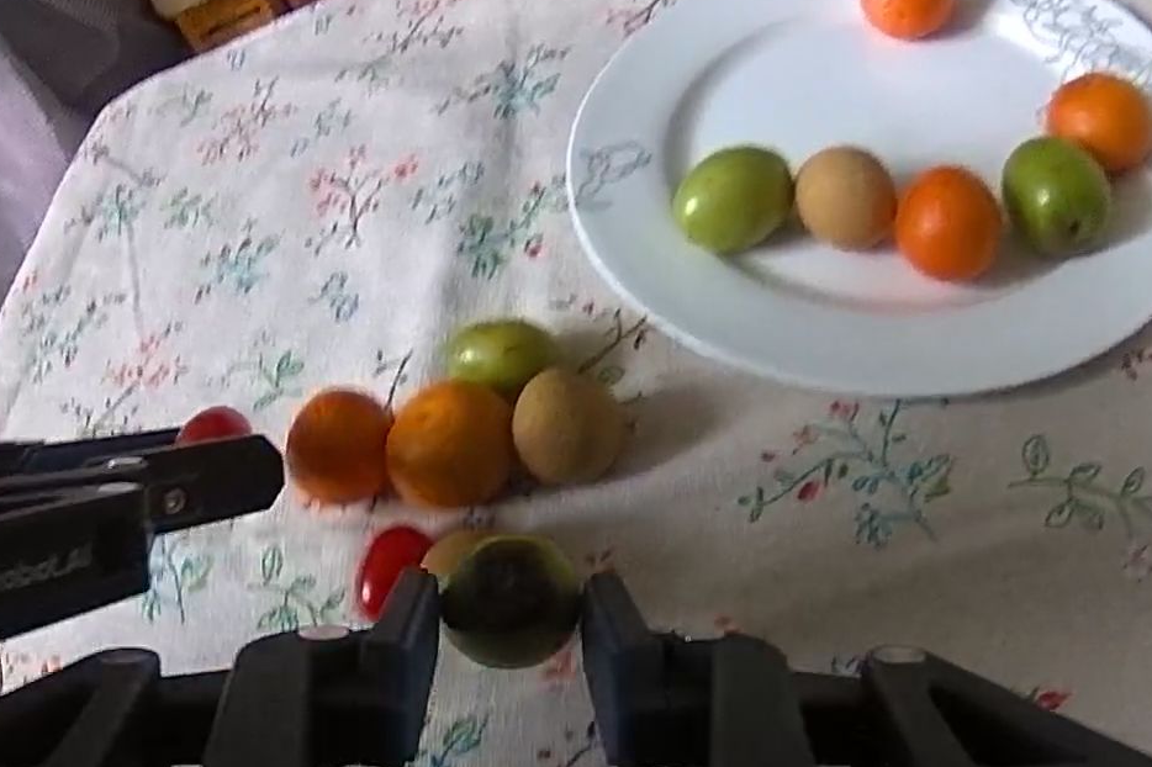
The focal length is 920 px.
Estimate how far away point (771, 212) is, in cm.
24.0
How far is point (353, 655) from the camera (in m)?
0.105
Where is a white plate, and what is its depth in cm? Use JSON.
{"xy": [773, 57], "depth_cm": 30.3}
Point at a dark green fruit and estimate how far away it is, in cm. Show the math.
Position in the image: (513, 596)
Edges: (463, 652), (561, 554)
Span in pixels = √((561 - 463)² + (652 - 554)²) = 139 px
Physical span ≈ 2.2 cm
Distance from the camera = focal length · physical span / span in pixels = 920 · 2.2 / 139 = 14.6 cm
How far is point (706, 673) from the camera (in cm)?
9.7
